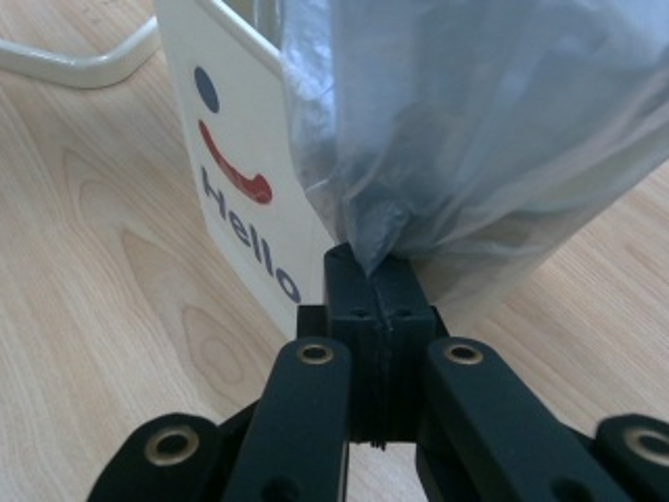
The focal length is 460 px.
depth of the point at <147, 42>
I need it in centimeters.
~30.6 centimeters
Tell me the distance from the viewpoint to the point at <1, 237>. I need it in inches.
~8.7 inches
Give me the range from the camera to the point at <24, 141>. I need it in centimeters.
~25.7 centimeters
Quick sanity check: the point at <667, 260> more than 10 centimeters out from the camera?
yes
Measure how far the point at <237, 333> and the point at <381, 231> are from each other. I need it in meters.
~0.134 meters
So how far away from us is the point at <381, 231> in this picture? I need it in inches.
~3.8 inches
